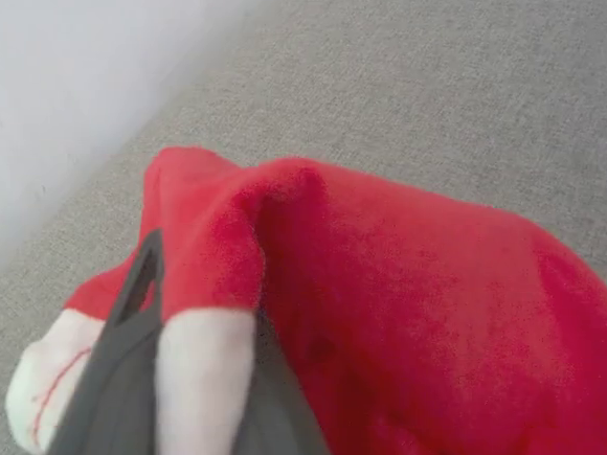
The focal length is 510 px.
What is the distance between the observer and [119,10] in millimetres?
370

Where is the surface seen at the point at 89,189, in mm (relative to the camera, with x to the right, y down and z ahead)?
(-117, -20, 266)

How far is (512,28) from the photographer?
0.973 ft

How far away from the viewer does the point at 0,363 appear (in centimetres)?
20.1

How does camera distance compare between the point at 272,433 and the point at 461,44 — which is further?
the point at 461,44

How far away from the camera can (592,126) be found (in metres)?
0.245

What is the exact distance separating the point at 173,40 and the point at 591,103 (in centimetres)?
31.9

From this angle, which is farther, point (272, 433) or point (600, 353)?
point (600, 353)

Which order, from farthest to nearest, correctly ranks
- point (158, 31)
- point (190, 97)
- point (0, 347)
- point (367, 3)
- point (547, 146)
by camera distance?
point (158, 31)
point (367, 3)
point (190, 97)
point (547, 146)
point (0, 347)

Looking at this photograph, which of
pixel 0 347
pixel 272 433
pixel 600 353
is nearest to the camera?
pixel 272 433

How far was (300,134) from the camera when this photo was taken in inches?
10.41

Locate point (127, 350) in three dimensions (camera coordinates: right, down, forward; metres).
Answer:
(-0.025, 0.018, 0.070)

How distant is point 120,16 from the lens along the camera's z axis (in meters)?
0.372

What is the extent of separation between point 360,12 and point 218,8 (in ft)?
0.613

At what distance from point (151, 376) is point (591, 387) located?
12.0 cm

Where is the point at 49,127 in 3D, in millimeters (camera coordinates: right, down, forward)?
(-193, -77, 362)

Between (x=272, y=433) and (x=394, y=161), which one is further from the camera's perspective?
(x=394, y=161)

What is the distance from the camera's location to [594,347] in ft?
0.467

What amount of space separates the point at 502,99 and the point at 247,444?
239 millimetres

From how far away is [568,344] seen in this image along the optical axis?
144mm

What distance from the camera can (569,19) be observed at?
298 millimetres

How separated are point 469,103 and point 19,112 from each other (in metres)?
0.291

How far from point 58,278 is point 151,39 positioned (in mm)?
259
